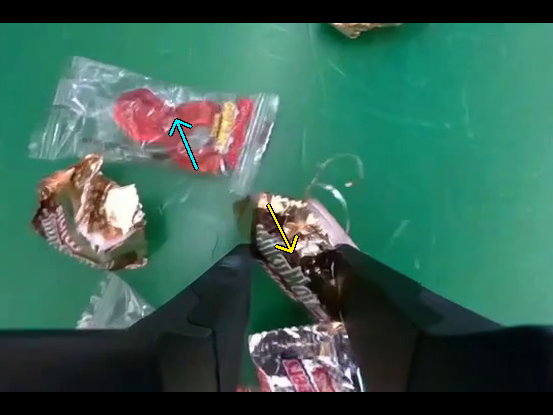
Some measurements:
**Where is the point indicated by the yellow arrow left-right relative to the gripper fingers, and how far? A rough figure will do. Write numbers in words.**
four millimetres left

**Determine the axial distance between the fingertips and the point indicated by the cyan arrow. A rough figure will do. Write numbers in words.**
twenty-four millimetres

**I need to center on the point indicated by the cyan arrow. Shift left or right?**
left

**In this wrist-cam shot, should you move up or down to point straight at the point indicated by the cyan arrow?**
up

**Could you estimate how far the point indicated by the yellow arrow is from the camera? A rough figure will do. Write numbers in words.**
one hundred one millimetres

